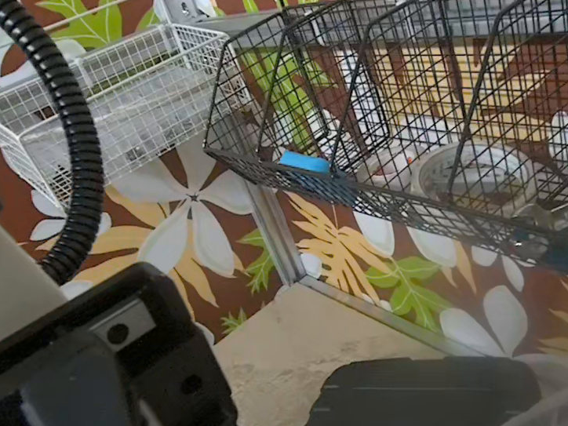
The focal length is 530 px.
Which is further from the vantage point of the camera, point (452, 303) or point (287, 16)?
point (452, 303)

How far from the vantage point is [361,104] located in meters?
0.60

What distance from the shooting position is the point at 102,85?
786 mm

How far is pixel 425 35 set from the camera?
44.6 centimetres

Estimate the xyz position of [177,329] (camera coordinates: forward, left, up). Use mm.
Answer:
(167, 31, -34)

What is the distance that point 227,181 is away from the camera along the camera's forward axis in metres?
0.93

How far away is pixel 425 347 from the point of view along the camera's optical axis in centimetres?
68.5

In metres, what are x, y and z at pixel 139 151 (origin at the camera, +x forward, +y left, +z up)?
(0.675, 0.157, 0.058)

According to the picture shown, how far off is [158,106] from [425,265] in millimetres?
365

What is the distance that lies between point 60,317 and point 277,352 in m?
0.67

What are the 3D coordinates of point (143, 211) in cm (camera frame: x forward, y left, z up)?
(86.1, 19.9, -0.6)

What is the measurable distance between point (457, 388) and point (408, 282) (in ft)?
0.76

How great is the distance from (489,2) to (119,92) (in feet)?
1.77

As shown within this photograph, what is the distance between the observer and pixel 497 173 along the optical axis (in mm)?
389

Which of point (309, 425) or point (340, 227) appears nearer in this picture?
point (309, 425)

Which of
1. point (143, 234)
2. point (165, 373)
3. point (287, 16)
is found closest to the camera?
point (165, 373)

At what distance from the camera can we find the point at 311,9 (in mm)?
561

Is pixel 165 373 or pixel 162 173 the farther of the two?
pixel 162 173

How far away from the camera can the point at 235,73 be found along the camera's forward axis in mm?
725

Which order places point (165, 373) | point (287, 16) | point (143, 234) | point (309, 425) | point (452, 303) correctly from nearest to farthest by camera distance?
point (165, 373), point (309, 425), point (287, 16), point (452, 303), point (143, 234)

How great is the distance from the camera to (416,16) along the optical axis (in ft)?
1.47

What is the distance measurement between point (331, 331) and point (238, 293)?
0.23m

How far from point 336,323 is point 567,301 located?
38.0cm
